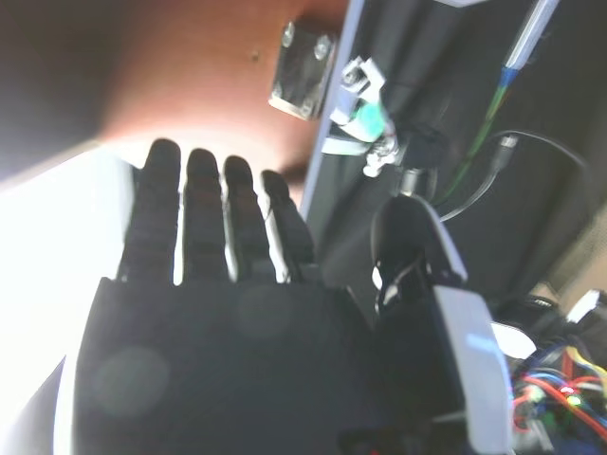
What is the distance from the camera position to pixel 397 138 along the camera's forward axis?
0.47 m

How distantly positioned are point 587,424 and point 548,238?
97.4 centimetres

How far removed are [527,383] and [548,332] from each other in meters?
0.17

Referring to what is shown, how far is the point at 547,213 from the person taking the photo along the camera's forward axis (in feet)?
3.37

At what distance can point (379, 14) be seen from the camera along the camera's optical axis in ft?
2.42

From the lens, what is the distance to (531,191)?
3.231 feet

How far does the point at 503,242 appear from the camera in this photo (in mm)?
1092

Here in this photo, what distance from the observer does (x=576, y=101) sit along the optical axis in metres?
0.83

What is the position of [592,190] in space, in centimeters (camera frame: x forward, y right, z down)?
(97.7, 88.7, -19.2)

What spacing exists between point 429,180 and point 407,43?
1.501ft

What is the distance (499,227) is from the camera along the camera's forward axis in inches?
41.78

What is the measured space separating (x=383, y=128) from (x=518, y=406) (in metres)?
0.37

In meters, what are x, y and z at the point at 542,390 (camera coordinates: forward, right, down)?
(0.319, 0.237, 0.144)

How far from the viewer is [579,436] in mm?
304

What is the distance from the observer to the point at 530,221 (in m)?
1.04

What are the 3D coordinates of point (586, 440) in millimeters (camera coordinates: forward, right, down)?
(300, 271, 188)
